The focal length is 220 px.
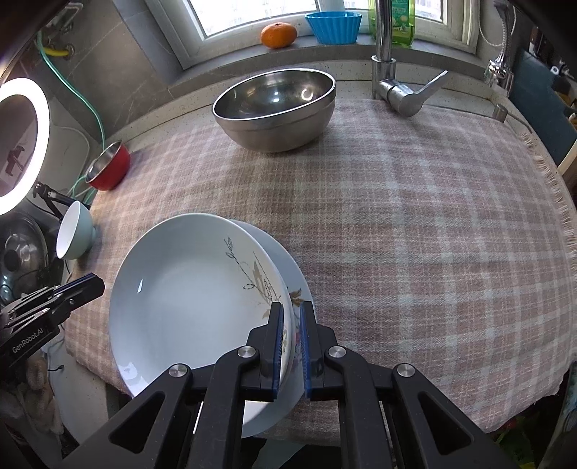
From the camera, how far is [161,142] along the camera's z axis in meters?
0.343

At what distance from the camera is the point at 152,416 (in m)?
0.048

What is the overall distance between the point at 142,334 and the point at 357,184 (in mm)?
261

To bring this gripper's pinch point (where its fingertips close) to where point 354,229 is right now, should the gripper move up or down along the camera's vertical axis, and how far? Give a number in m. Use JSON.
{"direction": "up", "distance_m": 0.056}

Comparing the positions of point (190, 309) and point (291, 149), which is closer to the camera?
point (190, 309)

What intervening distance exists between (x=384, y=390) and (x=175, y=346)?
0.578 ft

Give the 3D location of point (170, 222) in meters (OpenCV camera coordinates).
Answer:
(-0.104, -0.025, 0.174)

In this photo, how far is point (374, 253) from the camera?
189mm

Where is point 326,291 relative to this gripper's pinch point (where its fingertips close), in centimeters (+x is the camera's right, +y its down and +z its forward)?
(3.0, -0.2, 5.7)

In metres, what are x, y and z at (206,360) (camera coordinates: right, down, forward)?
(-0.069, 0.091, 0.159)

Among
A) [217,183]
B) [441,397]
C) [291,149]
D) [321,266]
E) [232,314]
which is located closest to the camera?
[441,397]

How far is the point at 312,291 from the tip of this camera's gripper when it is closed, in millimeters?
62

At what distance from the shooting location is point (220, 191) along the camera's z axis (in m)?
0.247

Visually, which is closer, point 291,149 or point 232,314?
point 232,314

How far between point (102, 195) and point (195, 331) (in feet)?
1.319

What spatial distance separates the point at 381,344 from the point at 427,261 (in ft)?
0.281

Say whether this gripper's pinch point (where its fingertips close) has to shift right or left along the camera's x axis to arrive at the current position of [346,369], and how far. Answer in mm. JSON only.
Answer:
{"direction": "right", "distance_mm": 19}

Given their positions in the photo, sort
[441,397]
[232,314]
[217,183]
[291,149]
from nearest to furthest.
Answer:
[441,397] → [232,314] → [291,149] → [217,183]

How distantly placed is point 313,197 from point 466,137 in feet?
0.828

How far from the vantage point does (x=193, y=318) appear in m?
0.173

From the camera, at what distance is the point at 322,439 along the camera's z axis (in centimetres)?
14.0

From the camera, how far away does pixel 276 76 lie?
0.235 meters

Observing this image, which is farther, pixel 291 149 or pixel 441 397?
pixel 291 149

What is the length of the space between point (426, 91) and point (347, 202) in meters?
0.203

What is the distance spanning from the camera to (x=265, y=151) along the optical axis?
0.233 metres

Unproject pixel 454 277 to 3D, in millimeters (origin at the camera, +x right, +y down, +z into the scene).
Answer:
(153, 25, 165)

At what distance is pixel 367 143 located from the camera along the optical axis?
0.766 feet
